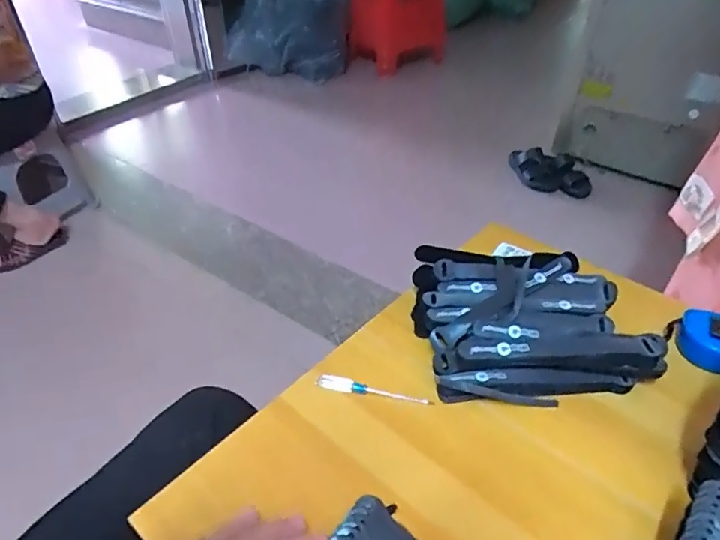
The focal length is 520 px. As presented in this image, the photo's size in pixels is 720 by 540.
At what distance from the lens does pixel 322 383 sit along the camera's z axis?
530 millimetres

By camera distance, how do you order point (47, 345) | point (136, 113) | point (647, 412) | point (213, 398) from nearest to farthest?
point (647, 412)
point (213, 398)
point (47, 345)
point (136, 113)

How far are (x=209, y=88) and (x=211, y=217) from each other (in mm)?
1006

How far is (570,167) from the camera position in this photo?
1774 mm

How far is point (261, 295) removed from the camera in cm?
144.2

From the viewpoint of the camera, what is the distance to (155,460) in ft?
1.663

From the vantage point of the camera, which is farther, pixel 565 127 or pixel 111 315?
pixel 565 127

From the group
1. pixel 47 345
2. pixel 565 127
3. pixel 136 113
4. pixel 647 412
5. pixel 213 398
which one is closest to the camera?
pixel 647 412

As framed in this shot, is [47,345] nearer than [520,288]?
No

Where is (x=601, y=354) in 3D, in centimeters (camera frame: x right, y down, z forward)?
(24.0, 8.4, 51.2)

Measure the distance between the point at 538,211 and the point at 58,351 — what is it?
1578 millimetres

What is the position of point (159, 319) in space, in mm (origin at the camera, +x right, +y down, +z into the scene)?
(-590, 147, 1516)

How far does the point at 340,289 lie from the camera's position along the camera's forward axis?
1.360 metres

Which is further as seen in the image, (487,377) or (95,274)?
(95,274)

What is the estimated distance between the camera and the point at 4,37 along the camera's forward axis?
124.8 cm

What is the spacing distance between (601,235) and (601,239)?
0.017 meters

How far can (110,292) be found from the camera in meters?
1.507

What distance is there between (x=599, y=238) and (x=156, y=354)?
1411 millimetres

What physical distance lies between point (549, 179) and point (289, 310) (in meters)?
1.025

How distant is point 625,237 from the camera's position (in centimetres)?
160.3

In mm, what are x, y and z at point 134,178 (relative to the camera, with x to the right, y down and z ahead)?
(-771, -314, 1762)

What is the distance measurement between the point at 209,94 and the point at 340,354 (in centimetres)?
210.0

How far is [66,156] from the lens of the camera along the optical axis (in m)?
1.609
